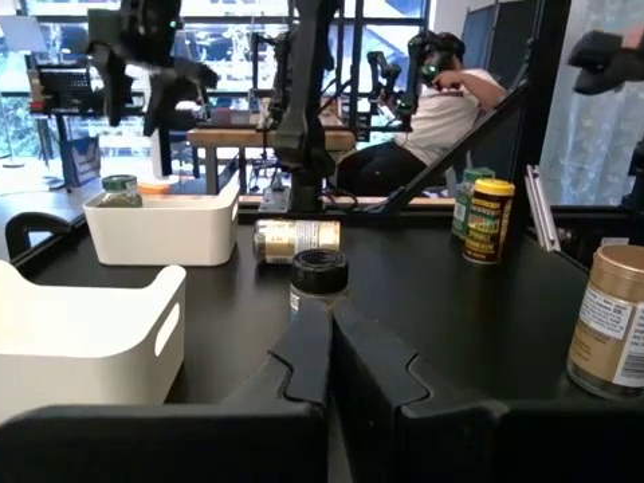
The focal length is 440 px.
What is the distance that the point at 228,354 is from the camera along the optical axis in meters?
0.404

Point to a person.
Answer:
(442,109)

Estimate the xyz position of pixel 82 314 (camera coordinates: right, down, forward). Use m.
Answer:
(-0.213, 0.065, 0.367)

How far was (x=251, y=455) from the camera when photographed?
0.035 metres

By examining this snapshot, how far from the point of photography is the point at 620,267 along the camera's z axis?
0.336m

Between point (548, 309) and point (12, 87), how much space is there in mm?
4074

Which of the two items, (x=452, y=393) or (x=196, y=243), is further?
(x=196, y=243)

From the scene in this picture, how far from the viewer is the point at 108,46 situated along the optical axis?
0.462m

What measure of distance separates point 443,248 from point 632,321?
0.357 m

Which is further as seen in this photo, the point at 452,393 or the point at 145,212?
the point at 145,212

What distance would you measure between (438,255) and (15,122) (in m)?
3.952

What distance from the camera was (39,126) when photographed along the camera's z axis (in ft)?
11.000

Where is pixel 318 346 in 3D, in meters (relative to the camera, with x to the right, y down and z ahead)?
(-0.001, 0.019, 0.077)

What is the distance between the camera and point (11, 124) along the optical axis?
11.046ft

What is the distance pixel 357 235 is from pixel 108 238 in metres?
0.383

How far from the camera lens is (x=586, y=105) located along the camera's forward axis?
299.2cm

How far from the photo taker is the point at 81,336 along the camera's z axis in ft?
1.210

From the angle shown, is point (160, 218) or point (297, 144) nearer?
point (160, 218)
